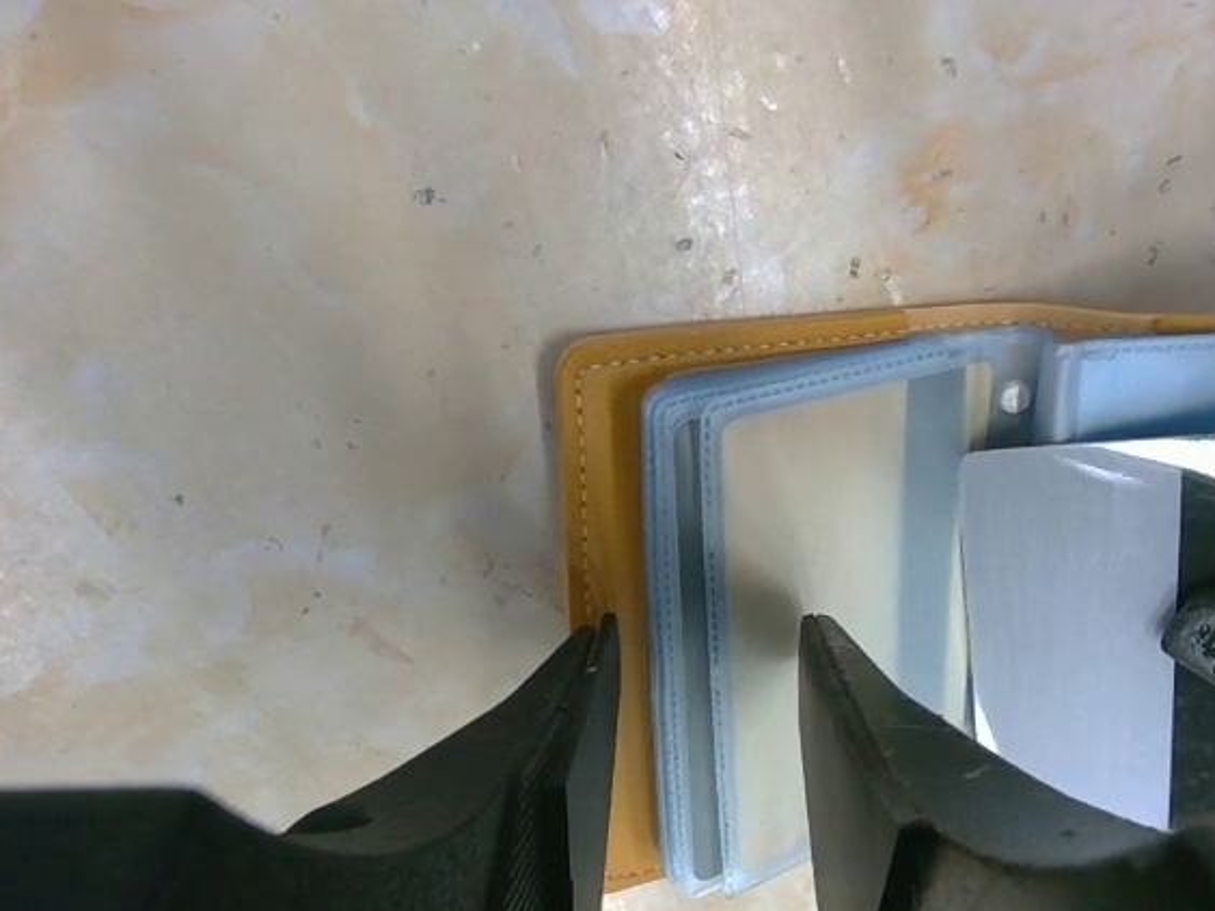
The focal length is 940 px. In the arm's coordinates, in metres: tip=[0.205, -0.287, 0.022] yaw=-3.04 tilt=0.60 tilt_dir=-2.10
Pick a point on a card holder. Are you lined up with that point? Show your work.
Card holder: at (596, 497)
Where the gripper would land if lowered straight down: (699, 631)
Offset right in the picture ≈ -0.016 m
Offset up in the picture ≈ 0.024 m
Picture right, in the arm's axes = (cos(yaw), sin(yaw)) = (cos(-3.04), sin(-3.04)) = (-0.995, -0.101)
Picture up, in the arm's axes = (-sin(yaw), cos(yaw)) = (0.101, -0.995)
Move = offset right × picture right + offset up × picture up = -0.016 × (-0.995, -0.101) + 0.024 × (0.101, -0.995) = (0.018, -0.022) m
Goal = tip + move = (0.205, -0.287) + (0.018, -0.022) = (0.223, -0.309) m
Distance to move = √(0.018² + (-0.022)²) = 0.028 m
Lined up (within 0.02 m)? 0.028 ≥ 0.02, so no
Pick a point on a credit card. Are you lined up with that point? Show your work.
Credit card: at (1071, 605)
Where the gripper would land if lowered straight down: (699, 631)
Offset right in the picture ≈ 0.066 m
Offset up in the picture ≈ -0.003 m
Picture right, in the arm's axes = (cos(yaw), sin(yaw)) = (cos(-3.04), sin(-3.04)) = (-0.995, -0.101)
Picture up, in the arm's axes = (-sin(yaw), cos(yaw)) = (0.101, -0.995)
Move = offset right × picture right + offset up × picture up = 0.066 × (-0.995, -0.101) + (-0.003) × (0.101, -0.995) = (-0.066, -0.004) m
Goal = tip + move = (0.205, -0.287) + (-0.066, -0.004) = (0.139, -0.291) m
Distance to move = √((-0.066)² + (-0.004)²) = 0.066 m
Lined up (within 0.02 m)? 0.066 ≥ 0.02, so no
